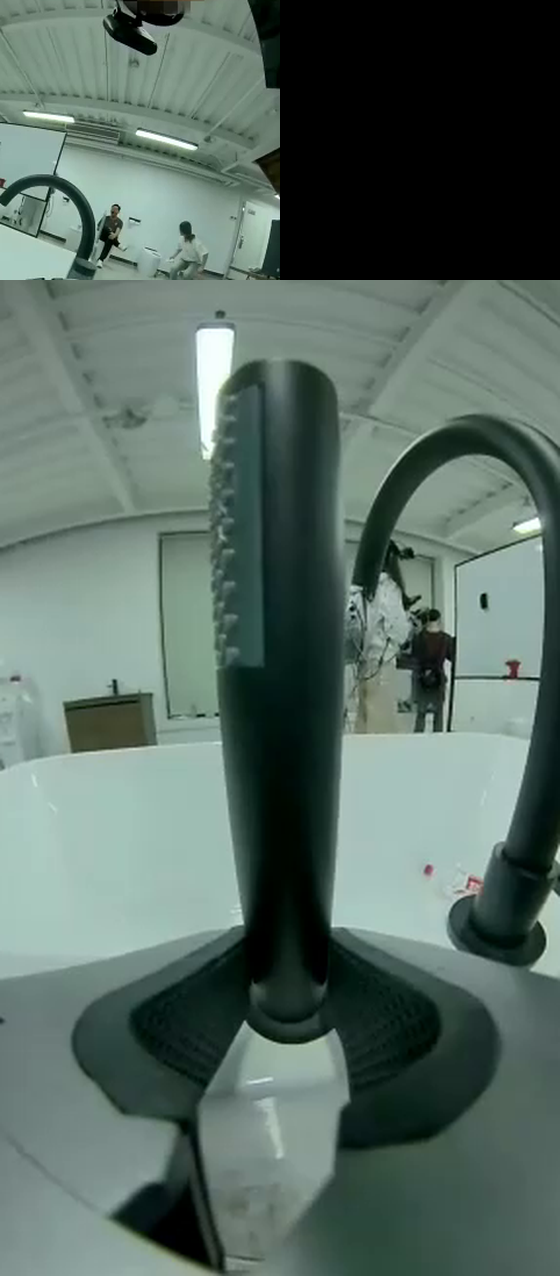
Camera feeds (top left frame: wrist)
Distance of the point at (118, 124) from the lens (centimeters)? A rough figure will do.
499 centimeters.
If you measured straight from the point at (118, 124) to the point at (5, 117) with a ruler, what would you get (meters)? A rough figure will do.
3.65 meters.
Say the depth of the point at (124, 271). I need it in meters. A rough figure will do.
3.76 meters.
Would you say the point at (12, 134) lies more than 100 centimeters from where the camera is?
Yep.
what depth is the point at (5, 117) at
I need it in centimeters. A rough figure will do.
467 centimeters.
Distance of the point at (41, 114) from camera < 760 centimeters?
Yep.
